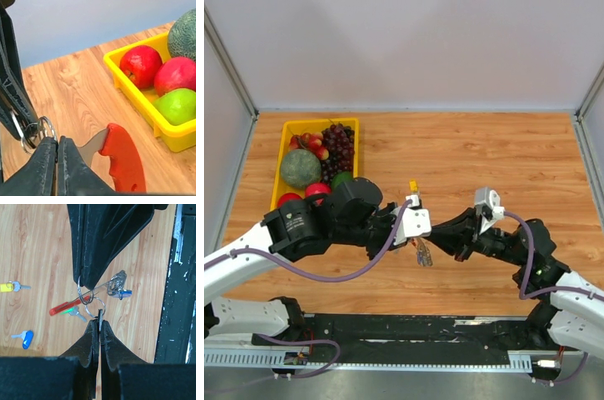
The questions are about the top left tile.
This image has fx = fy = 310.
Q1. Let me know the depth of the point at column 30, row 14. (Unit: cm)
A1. approximately 73.0 cm

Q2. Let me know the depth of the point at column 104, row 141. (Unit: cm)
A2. approximately 19.1 cm

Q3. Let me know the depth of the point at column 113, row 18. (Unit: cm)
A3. approximately 80.2 cm

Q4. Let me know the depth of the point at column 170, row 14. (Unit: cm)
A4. approximately 84.7 cm

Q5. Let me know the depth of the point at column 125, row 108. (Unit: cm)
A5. approximately 58.1 cm

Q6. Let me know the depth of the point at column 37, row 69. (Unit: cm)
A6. approximately 73.3 cm

